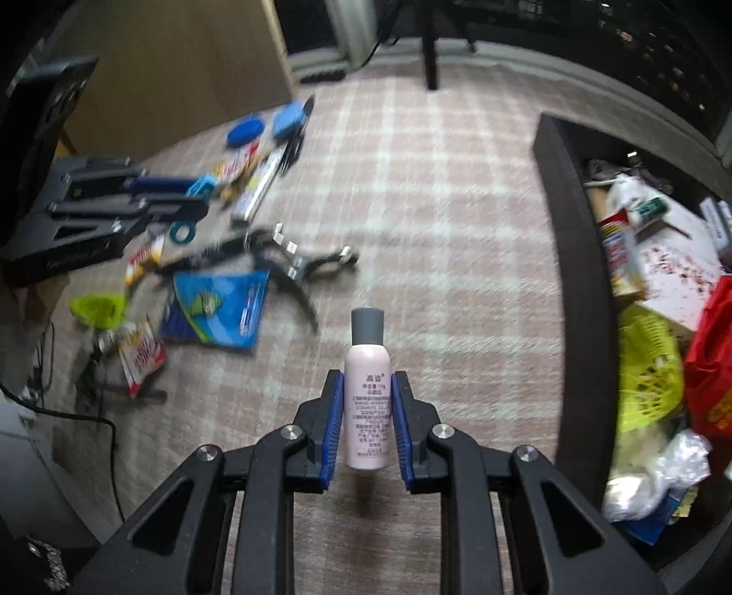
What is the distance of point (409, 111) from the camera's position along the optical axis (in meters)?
0.274

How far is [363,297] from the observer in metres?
0.204

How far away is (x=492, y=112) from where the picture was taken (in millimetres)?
254

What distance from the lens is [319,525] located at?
15.1 centimetres

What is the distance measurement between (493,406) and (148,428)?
30.8cm

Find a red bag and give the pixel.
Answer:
(714, 348)

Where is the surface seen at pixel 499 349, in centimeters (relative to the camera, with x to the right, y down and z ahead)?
(9.1, 2.9, 17.2)

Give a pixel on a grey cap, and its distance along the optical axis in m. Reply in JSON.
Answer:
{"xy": [368, 327], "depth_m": 0.124}

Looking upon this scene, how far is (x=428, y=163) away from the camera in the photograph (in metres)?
0.239

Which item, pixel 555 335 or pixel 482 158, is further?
pixel 482 158

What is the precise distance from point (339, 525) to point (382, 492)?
0.041 meters

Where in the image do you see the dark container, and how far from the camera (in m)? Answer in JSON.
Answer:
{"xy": [577, 256], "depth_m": 0.148}

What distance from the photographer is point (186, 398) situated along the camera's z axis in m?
0.203

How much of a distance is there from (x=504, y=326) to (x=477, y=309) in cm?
2.3

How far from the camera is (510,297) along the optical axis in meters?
0.183

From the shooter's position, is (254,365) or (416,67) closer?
(254,365)

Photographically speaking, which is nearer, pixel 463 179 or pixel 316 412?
pixel 316 412

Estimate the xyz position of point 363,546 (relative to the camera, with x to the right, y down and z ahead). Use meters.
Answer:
(-0.001, 0.164, 0.140)

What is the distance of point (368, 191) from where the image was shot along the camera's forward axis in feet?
0.783

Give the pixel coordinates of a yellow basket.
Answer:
(650, 375)

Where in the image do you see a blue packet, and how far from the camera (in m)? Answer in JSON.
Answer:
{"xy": [215, 311], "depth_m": 0.218}

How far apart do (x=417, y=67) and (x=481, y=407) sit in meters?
0.467
